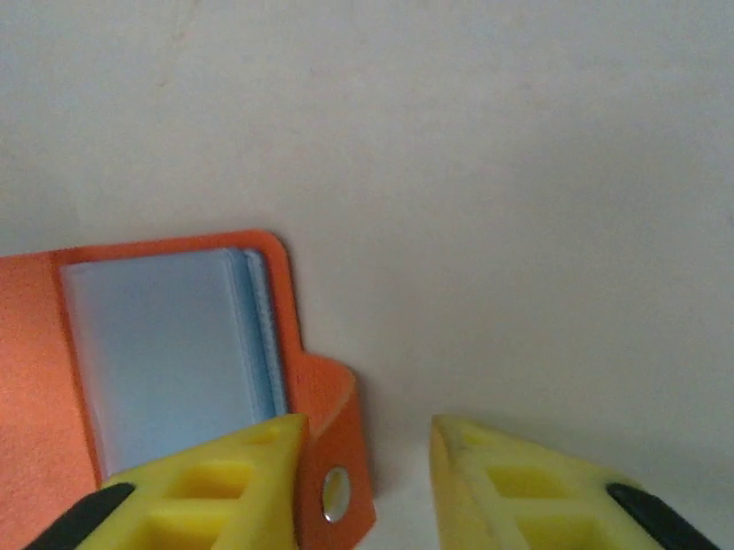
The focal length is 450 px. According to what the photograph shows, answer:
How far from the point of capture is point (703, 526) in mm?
78

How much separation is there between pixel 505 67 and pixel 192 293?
0.081m

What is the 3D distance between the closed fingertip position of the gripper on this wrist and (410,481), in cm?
1.8

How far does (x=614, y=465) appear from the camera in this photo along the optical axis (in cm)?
8.3

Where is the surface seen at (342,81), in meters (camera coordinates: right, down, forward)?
(-0.005, -0.039, 0.091)

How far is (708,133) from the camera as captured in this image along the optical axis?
6.8cm

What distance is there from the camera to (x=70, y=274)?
0.122m

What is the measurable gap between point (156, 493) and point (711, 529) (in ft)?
0.301

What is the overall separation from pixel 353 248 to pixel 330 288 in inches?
0.43

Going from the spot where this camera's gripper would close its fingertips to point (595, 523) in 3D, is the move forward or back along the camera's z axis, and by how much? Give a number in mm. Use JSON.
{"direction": "back", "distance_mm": 36}

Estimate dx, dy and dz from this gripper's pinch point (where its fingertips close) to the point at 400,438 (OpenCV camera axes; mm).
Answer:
(7, 3, 7)

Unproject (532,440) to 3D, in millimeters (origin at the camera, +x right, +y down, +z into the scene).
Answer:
(33, 33, 88)

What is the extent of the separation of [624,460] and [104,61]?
0.151 m

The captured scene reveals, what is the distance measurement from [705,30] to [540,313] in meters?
0.050

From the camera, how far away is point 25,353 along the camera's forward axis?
0.135 metres

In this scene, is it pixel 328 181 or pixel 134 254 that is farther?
pixel 134 254

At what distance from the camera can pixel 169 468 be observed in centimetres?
6.9

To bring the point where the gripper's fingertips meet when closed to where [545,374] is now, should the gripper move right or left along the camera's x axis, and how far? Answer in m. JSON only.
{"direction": "right", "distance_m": 0.033}

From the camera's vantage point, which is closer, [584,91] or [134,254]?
[584,91]

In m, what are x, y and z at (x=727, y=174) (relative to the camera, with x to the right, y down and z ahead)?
(0.056, -0.015, 0.068)

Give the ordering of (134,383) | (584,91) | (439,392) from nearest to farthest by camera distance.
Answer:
(584,91), (439,392), (134,383)

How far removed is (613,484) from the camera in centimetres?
6.5

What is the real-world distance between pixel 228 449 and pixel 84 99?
107mm

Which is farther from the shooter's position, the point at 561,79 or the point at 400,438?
the point at 400,438

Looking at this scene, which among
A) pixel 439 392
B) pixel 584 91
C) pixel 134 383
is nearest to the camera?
pixel 584 91

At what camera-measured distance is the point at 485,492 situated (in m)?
0.063

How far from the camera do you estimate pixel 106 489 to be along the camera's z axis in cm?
6.3
